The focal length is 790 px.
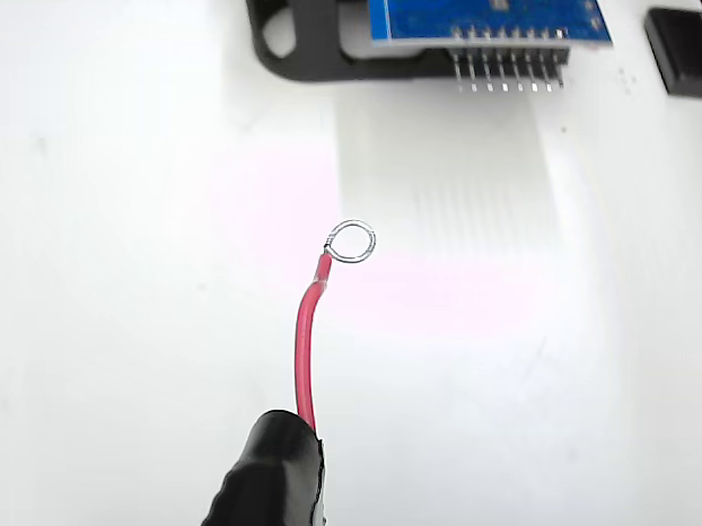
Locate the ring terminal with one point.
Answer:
[354, 240]

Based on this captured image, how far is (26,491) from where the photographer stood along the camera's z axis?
0.267m

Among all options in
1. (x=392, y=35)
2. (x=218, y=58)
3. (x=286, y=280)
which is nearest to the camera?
(x=392, y=35)

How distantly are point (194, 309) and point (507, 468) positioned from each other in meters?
0.134

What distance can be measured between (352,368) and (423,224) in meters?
0.068

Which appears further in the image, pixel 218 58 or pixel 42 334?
pixel 218 58

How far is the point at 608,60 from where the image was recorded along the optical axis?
354 millimetres

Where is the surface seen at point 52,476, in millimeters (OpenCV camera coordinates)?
(-117, 83, 270)

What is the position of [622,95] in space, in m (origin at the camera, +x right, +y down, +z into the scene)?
(0.129, -0.080, 0.343)

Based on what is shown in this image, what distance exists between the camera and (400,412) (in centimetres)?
27.8

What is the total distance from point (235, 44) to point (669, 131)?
215 mm

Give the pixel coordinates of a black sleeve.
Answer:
[270,478]

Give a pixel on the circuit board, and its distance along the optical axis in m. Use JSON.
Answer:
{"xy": [491, 15], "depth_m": 0.261}

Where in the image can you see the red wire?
[303, 350]

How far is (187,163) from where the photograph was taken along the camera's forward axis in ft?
1.102

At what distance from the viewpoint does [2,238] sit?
323 millimetres

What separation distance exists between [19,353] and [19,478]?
0.178 feet

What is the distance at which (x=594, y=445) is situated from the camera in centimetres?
26.7

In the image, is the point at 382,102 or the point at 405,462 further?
the point at 382,102

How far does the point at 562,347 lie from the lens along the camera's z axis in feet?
0.938

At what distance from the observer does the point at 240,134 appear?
34.2cm
